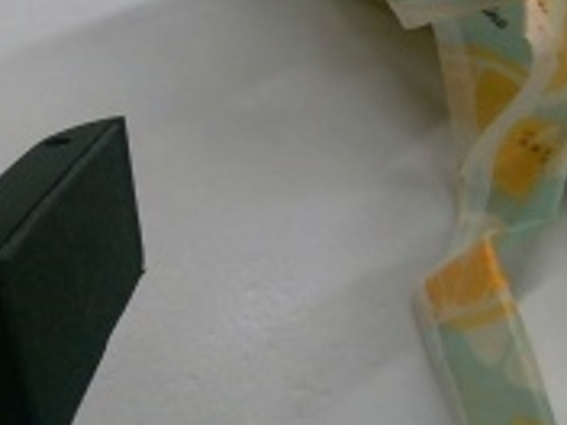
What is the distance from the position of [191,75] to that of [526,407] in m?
0.132

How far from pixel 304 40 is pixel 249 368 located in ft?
0.363

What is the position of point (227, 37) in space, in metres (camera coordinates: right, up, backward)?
(-0.017, 0.056, -0.221)

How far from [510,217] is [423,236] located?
0.079 ft

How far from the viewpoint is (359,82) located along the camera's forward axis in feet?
0.707

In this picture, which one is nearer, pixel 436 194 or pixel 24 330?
pixel 24 330

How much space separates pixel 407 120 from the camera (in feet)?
0.683

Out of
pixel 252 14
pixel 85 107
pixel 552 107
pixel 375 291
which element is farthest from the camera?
pixel 252 14

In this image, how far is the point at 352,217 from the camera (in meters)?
0.188

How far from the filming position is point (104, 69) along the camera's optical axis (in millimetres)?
210

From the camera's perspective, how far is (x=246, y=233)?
0.598ft

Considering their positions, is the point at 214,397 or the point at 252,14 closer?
the point at 214,397

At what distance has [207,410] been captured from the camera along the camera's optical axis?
6.19 inches

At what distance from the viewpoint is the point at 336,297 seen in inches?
6.87

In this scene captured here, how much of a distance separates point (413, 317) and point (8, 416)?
11.3 centimetres

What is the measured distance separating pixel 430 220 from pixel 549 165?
3.7 centimetres

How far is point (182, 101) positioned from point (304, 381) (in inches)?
3.54

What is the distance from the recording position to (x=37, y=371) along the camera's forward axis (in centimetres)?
7.8

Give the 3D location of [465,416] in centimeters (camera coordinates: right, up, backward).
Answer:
(4.1, -4.6, -15.5)

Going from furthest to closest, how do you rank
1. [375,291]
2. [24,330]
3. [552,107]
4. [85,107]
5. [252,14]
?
1. [252,14]
2. [85,107]
3. [375,291]
4. [552,107]
5. [24,330]

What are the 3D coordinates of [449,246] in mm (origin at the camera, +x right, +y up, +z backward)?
(45, -9, -185)

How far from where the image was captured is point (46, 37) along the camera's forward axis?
0.215 meters

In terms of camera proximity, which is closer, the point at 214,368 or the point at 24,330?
the point at 24,330
